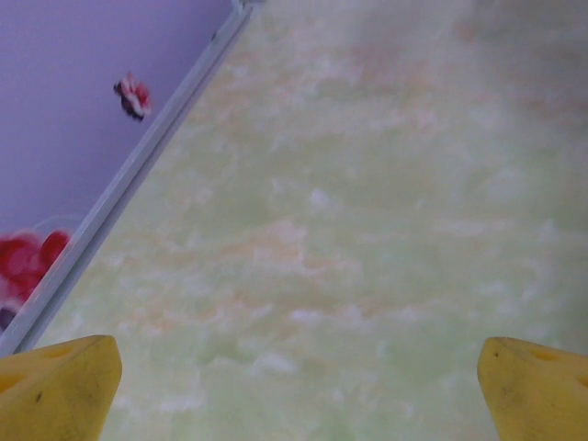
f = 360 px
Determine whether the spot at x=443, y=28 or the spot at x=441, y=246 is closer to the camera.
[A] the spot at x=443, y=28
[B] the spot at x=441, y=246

[B]

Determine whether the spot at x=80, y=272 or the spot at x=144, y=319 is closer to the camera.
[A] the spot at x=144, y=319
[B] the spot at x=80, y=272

[A]

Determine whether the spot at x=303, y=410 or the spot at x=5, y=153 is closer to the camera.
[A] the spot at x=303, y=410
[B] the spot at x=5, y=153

[A]

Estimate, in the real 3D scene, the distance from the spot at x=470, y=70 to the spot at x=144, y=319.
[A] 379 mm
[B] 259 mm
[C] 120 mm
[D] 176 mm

[B]

